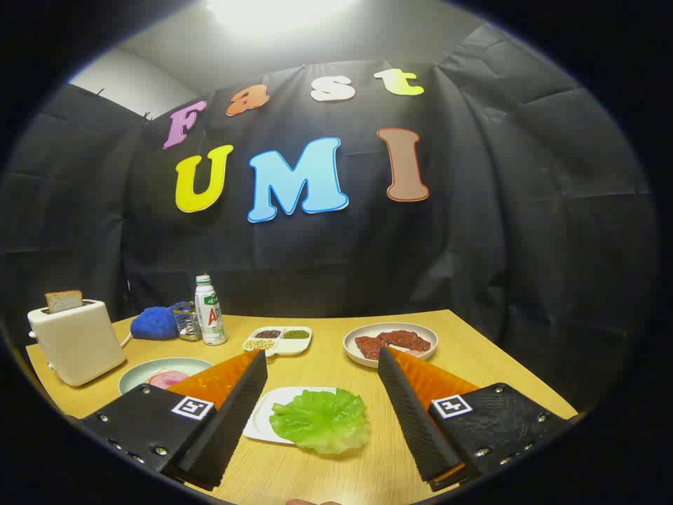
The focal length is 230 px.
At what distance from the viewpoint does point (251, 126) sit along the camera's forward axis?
2.429 feet

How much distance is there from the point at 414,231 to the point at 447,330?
35.5 cm

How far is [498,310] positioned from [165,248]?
1.306 metres

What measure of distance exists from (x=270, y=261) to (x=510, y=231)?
2.591ft

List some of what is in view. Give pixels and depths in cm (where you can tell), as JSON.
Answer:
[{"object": "white bottle", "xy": [211, 310], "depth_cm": 48.2}, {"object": "leafy greens", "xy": [321, 419], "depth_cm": 20.6}, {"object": "cream toaster", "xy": [77, 341]}, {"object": "pale green plate", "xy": [152, 371]}, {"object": "white tray", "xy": [261, 420], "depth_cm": 20.5}, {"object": "blue cloth", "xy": [155, 325], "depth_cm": 44.4}]

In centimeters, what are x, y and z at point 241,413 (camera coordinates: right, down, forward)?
(-4.5, 9.0, 7.4)

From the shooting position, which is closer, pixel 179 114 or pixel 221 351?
pixel 221 351

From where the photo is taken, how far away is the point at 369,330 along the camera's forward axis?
20.49 inches

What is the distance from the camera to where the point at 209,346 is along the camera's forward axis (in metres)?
0.467

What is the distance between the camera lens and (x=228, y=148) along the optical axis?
2.458ft

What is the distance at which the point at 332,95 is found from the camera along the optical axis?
0.682 meters

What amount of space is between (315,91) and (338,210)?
619mm

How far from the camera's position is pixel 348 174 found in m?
0.679

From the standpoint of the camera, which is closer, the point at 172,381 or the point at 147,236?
the point at 172,381

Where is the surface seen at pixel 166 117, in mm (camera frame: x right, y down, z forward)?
(-965, -913, 760)

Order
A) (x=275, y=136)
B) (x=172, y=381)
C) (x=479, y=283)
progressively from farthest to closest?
(x=275, y=136)
(x=479, y=283)
(x=172, y=381)

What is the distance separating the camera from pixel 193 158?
0.761 meters

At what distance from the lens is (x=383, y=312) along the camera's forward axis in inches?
27.67
